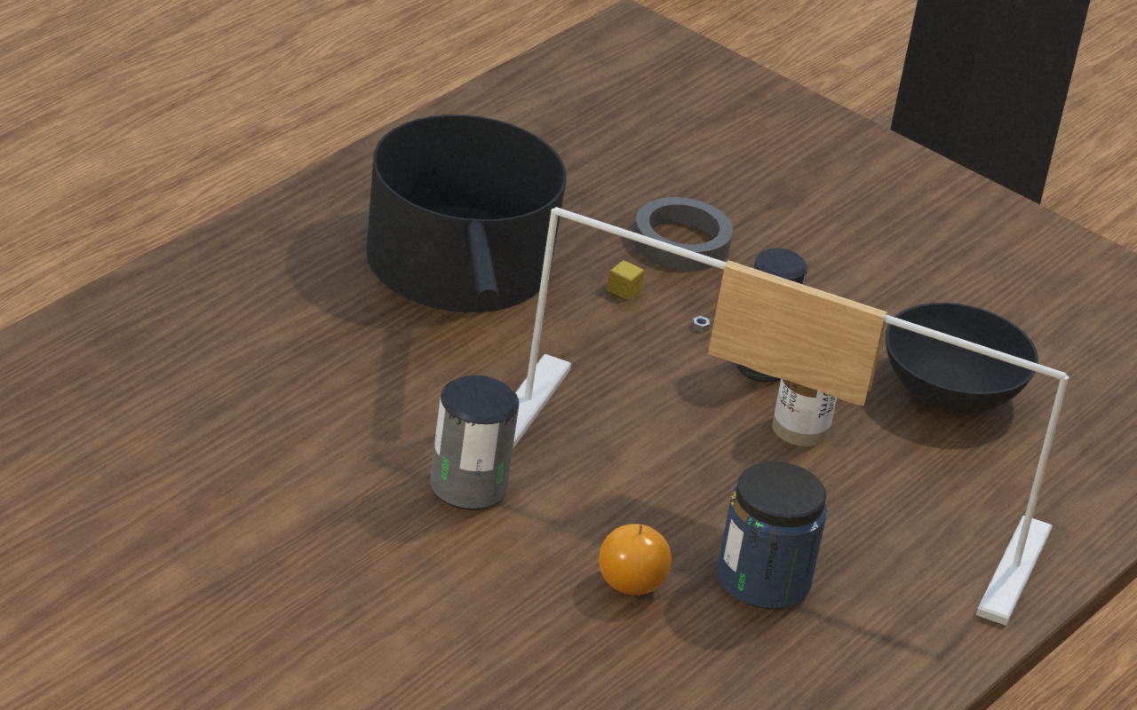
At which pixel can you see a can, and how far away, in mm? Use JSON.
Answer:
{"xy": [473, 442], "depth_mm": 3115}

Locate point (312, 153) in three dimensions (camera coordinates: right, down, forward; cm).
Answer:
(-37.1, -29.2, 484.2)

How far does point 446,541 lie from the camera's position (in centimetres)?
312.4

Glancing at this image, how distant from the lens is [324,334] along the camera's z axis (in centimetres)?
336.7

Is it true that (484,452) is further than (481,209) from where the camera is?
No

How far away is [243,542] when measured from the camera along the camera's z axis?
308.6 centimetres

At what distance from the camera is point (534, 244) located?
134.40 inches

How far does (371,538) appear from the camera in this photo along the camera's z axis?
10.218 feet

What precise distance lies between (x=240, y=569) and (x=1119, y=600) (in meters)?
1.545

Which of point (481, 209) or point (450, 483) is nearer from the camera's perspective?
point (450, 483)

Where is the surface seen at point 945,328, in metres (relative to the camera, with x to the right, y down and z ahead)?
(0.389, -0.027, 3.456)

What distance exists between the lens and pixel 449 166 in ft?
11.644

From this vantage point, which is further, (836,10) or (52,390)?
(836,10)

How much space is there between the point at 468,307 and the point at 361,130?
59.90 inches

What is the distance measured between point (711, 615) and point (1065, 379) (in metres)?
0.390

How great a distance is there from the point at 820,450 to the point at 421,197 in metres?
0.543

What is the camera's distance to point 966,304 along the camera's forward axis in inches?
139.88

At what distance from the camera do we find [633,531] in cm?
307.2
